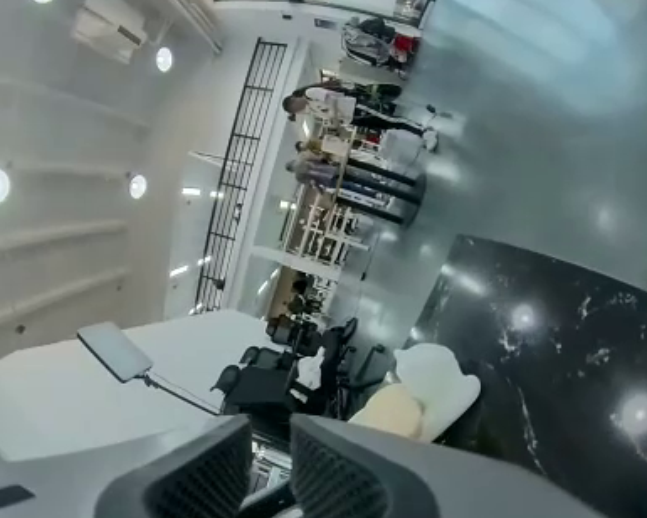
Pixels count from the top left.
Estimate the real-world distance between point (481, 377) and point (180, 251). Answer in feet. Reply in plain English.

Straight line: 21.4 ft.

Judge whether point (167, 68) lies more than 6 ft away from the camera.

Yes.

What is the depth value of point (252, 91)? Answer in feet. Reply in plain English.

It's roughly 17.0 ft from the lens.

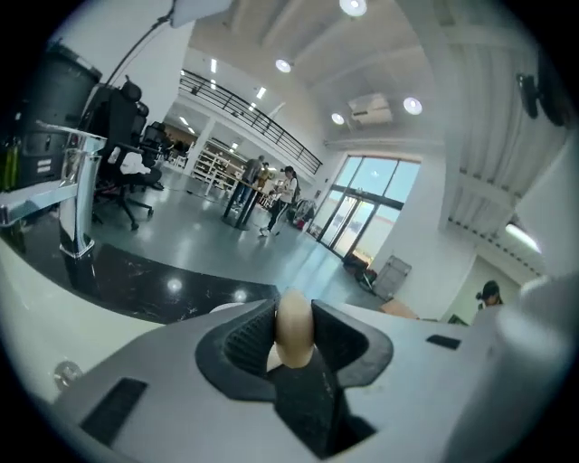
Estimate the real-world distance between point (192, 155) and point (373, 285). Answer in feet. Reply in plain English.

Straight line: 22.4 ft.

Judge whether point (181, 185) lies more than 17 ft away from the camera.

No.

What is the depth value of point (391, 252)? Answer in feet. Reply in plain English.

It's roughly 10.4 ft from the lens.

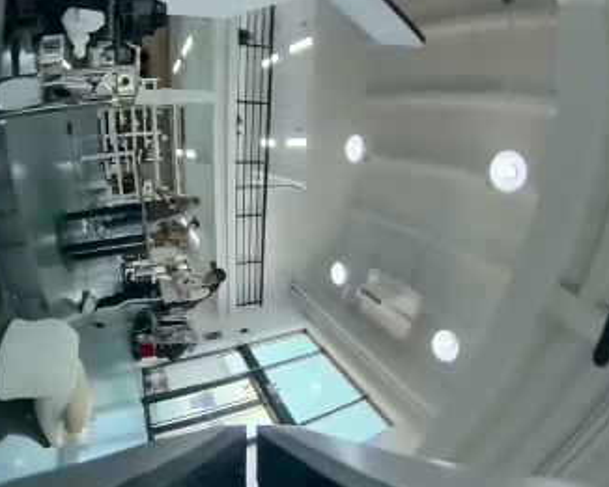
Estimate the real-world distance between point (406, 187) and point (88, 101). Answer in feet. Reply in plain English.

Straight line: 19.6 ft.

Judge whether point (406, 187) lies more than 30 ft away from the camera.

No.

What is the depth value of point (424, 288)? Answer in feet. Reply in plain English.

It's roughly 17.2 ft from the lens.

